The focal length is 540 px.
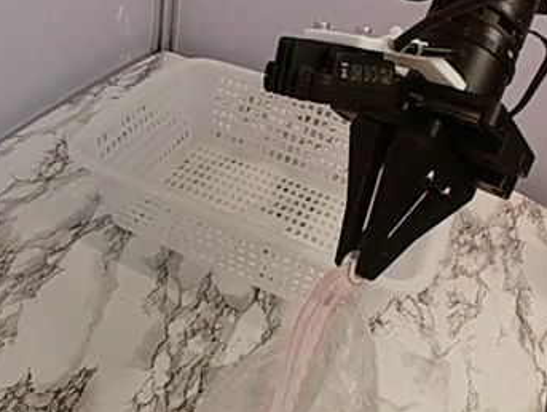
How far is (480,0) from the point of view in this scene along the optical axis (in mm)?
249

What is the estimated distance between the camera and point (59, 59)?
0.715 metres

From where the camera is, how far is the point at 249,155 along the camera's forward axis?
67.9 cm

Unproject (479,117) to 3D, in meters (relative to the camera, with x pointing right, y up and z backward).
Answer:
(0.095, 0.042, -0.235)

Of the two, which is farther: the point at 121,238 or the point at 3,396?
the point at 121,238

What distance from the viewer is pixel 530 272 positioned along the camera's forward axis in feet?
2.022

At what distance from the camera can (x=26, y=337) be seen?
1.384ft

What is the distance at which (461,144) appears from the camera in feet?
0.834

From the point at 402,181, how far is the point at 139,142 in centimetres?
38.2

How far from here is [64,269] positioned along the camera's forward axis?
491 millimetres

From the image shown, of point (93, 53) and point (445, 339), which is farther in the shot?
point (93, 53)

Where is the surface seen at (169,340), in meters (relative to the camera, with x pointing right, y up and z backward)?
(-0.089, -0.117, -0.450)

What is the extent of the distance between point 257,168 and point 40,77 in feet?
1.094

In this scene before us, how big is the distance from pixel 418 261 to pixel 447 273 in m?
0.168

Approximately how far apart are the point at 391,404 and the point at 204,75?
0.434 m

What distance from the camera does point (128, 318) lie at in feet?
1.511

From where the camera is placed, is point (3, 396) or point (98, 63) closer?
point (3, 396)
